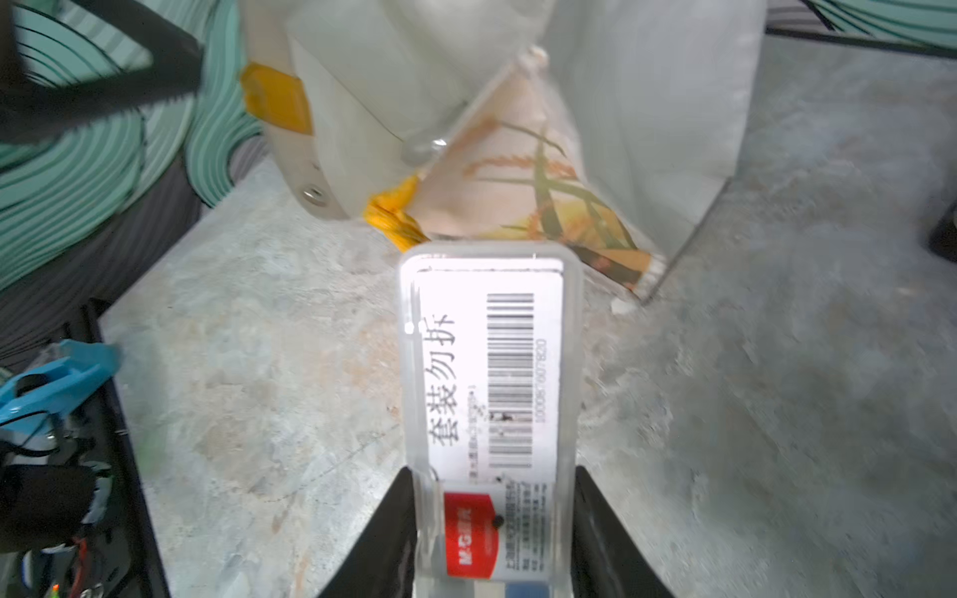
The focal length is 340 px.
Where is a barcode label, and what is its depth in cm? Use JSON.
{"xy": [510, 308], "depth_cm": 7.8}
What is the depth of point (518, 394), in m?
0.082
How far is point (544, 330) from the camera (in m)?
0.079
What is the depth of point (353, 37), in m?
0.265
